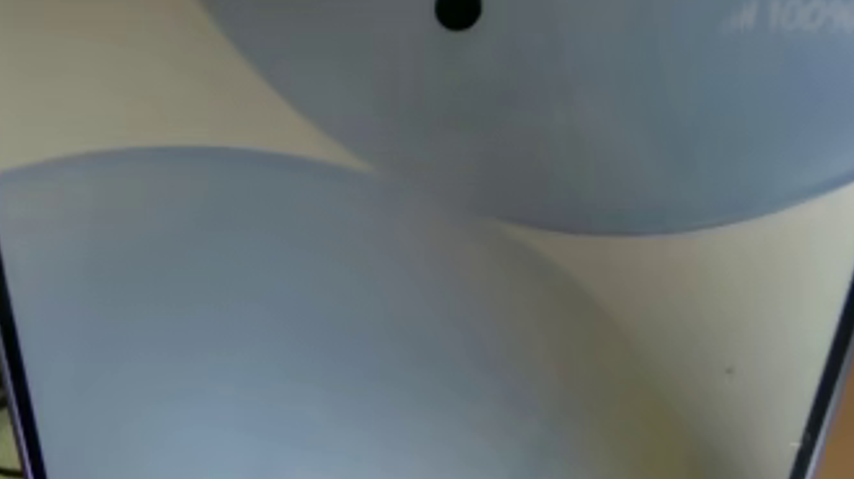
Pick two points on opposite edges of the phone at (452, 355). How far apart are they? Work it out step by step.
Physical size ≈ 7.4 cm
Edges: (1, 355), (847, 355)
Size in the image = 847 − 1 = 846 px
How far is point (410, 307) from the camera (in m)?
0.070
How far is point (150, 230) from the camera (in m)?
0.068
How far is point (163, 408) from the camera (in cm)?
7.4
